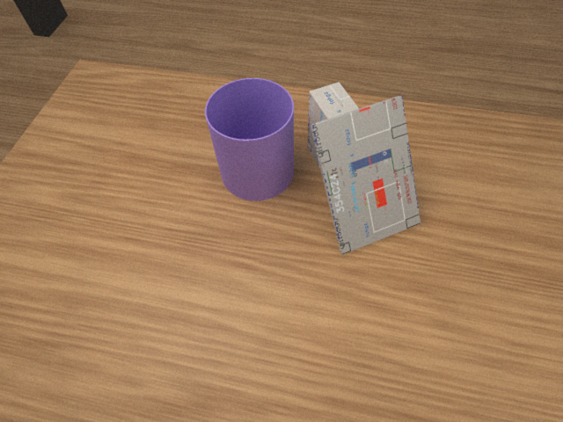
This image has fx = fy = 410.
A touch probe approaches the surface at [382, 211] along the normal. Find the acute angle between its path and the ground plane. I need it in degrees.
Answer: Approximately 36°
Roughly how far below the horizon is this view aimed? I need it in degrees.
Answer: Approximately 57°
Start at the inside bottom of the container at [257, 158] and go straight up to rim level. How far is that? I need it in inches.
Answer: Approximately 4.4 inches
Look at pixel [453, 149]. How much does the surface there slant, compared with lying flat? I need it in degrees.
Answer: Approximately 0°
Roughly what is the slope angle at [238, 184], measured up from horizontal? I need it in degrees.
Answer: Approximately 89°
